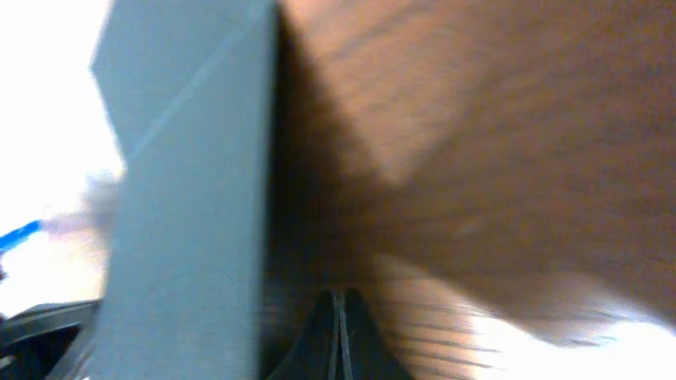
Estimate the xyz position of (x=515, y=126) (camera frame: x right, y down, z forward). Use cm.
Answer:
(3.9, -1.3, 7.3)

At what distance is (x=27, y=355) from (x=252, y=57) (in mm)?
261

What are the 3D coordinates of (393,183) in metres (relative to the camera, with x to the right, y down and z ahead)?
(0.017, -0.002, 0.098)

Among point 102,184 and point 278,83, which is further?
point 102,184

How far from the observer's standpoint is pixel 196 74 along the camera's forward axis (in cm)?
14.6

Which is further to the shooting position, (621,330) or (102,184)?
(102,184)

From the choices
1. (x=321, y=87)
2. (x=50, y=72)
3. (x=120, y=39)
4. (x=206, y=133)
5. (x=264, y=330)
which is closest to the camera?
(x=321, y=87)

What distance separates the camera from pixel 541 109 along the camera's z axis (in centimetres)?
6.9

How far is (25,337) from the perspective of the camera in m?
0.223

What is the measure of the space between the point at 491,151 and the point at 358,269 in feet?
0.197

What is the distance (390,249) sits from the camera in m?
0.105

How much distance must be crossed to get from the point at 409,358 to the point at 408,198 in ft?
0.180

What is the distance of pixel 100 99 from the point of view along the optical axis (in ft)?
0.823

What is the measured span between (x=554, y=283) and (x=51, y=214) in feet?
2.560

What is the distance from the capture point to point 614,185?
0.211 feet

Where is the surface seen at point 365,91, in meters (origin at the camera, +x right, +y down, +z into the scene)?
(0.009, -0.027, 0.096)

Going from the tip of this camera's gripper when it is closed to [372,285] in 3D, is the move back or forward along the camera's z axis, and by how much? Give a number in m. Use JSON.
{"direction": "forward", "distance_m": 0.020}

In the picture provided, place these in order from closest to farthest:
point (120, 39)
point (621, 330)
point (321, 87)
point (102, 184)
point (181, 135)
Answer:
point (621, 330), point (321, 87), point (181, 135), point (120, 39), point (102, 184)

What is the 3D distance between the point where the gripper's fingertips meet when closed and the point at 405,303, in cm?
2.5

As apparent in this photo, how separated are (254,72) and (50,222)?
75.4 cm

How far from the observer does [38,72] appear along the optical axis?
0.374 m

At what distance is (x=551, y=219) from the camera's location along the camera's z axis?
73mm

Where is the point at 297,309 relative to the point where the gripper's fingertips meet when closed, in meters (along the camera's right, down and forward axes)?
(-0.016, 0.018, 0.054)

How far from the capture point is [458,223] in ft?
0.287

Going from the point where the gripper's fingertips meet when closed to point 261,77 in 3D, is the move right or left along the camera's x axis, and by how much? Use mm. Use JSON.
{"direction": "left", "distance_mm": 24}

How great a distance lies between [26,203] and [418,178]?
3.269 ft

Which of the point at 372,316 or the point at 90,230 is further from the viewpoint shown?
the point at 90,230
